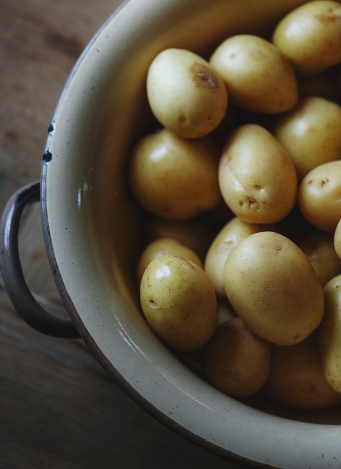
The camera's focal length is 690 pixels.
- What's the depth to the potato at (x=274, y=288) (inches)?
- 13.9 in.
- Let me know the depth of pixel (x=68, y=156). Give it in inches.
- 14.6 in.
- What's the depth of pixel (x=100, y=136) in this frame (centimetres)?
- 38.9 cm.
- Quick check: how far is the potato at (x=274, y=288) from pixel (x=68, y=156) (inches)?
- 5.1 in.
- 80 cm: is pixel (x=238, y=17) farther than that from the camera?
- Nope.
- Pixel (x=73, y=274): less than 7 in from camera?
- Nope.
